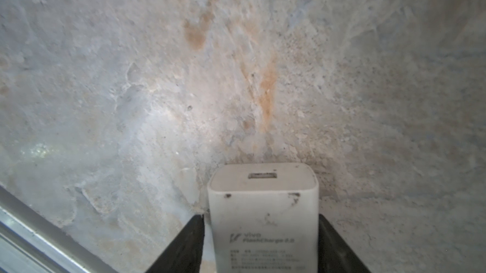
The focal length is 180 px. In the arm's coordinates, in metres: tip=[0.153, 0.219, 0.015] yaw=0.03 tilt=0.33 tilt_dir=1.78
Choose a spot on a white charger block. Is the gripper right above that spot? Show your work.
White charger block: pixel (262, 214)
Where the gripper would land: (256, 223)
Gap right in the picture ≈ 0.004 m
Gap up in the picture ≈ 0.018 m
Picture right, in the arm's axes = (cos(yaw), sin(yaw)) = (cos(0.03), sin(0.03)) = (1.000, 0.030)
Picture up, in the arm's axes = (-sin(yaw), cos(yaw)) = (-0.030, 1.000)
Move = gap right · picture right + gap up · picture up = 0.004 · (1.000, 0.030) + 0.018 · (-0.030, 1.000) = (0.003, 0.018) m
Goal = tip + move = (0.153, 0.219) + (0.003, 0.018) = (0.156, 0.237) m
Length of the move = √(0.003² + 0.018²) = 0.018 m
Lined up (within 0.02 m)? 0.018 < 0.02, so yes
